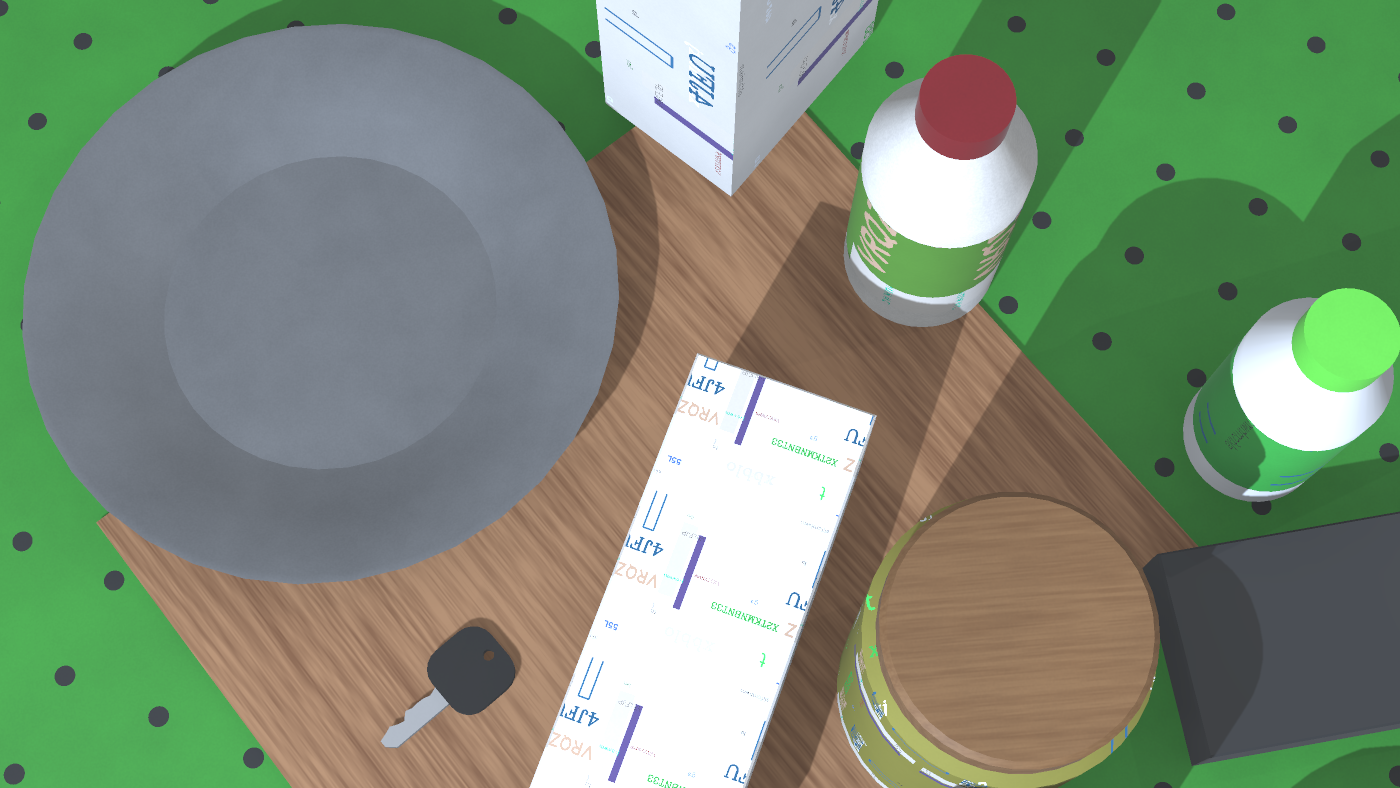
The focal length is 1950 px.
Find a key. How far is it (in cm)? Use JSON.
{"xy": [458, 681], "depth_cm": 67.8}
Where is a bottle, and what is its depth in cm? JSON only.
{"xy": [939, 192], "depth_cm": 62.2}
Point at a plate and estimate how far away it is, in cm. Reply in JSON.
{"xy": [320, 304], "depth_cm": 71.8}
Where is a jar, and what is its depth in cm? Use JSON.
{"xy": [999, 648], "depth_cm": 55.6}
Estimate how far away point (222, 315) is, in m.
0.717
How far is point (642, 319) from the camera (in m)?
0.721
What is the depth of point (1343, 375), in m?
0.598
